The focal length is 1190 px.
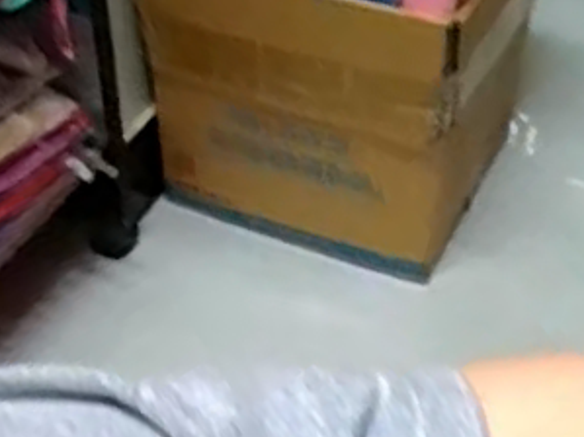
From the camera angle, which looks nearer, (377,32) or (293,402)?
(293,402)

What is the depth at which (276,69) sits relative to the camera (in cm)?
115.3

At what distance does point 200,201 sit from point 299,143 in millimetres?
173

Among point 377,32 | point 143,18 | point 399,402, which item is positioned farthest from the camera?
point 143,18

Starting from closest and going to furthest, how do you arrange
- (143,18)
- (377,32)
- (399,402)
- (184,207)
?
(399,402), (377,32), (143,18), (184,207)

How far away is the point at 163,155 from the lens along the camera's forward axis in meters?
1.34

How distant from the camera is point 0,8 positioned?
0.98 m

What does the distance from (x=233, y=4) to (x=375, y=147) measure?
0.661ft

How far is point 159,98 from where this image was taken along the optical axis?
1265 mm

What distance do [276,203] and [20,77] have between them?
325mm

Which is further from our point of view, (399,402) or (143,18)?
(143,18)

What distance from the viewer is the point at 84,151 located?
1133mm

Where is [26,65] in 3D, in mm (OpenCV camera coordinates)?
(-232, -135, 1076)

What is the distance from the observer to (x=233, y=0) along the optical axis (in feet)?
3.63

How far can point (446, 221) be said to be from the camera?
1.34 meters

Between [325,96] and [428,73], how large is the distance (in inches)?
4.36

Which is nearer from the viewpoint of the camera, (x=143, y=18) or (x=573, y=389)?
(x=573, y=389)

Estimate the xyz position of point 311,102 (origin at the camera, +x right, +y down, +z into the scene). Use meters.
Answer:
(0.019, -0.114, 1.169)

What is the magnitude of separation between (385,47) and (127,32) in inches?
10.96

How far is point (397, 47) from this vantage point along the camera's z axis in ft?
3.53

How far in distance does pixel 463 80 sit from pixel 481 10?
0.07 meters

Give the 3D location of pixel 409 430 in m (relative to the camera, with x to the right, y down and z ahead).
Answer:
(0.023, 0.041, 0.229)

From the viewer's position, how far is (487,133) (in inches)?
53.73
